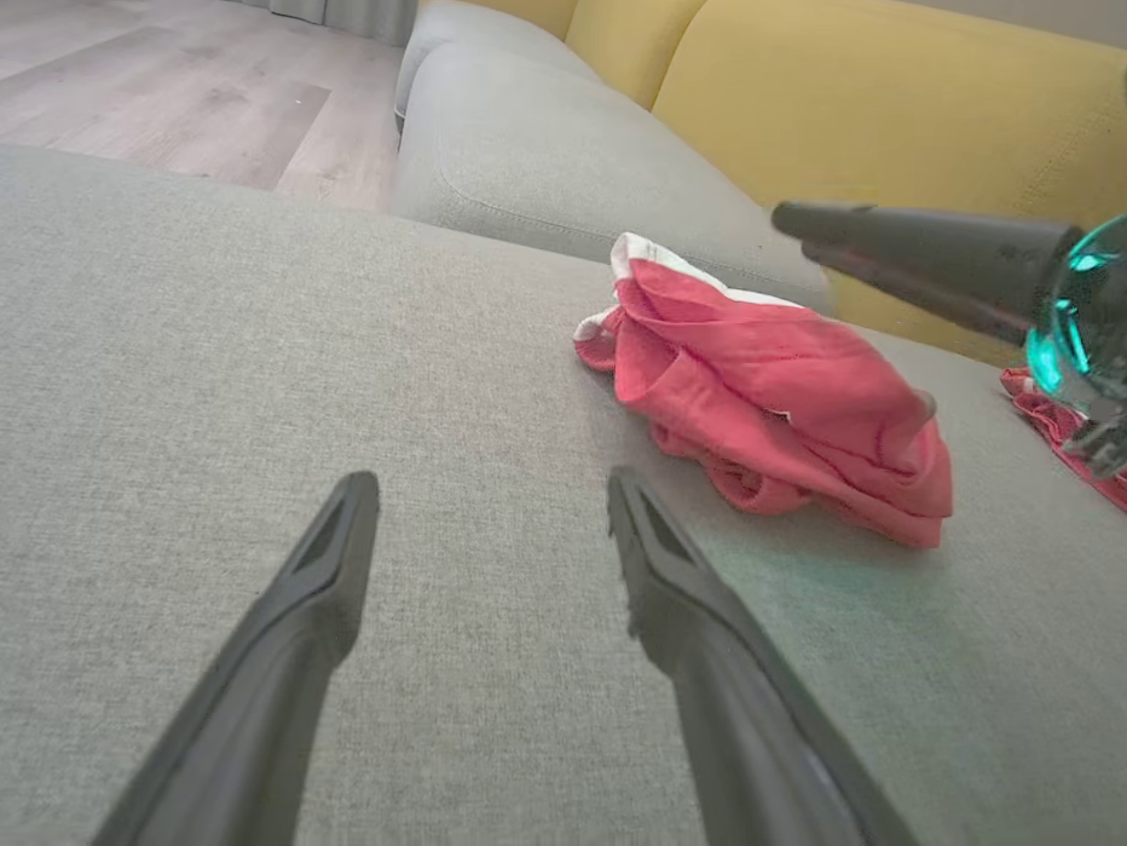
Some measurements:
* **the garment located at <781, 400> width (metres):** 0.090
* **distance camera to the garment located at <781, 400> (metres):** 0.240
* **the garment located at <781, 400> real-world length (metres):** 0.181
